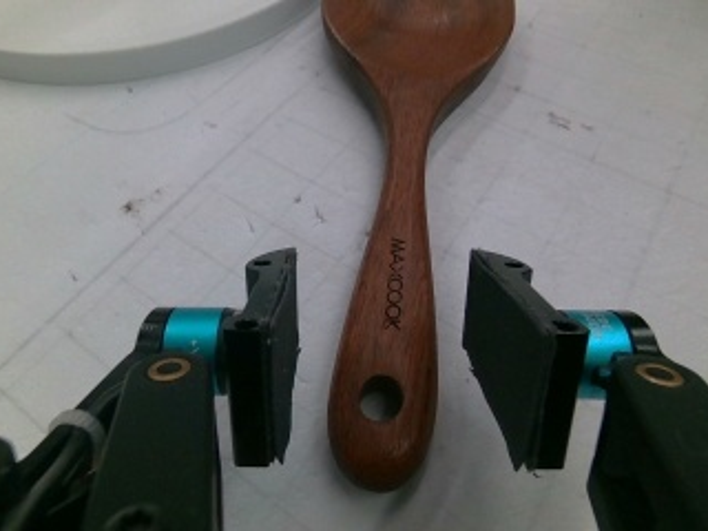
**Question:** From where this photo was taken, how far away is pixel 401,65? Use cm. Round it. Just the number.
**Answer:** 17

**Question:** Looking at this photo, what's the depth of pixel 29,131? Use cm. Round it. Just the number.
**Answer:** 17

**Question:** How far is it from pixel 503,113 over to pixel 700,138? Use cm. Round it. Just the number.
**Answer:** 7

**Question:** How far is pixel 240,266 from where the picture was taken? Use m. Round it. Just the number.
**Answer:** 0.14

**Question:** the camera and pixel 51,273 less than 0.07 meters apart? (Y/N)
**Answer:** N

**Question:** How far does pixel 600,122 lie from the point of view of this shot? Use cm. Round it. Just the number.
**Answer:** 17

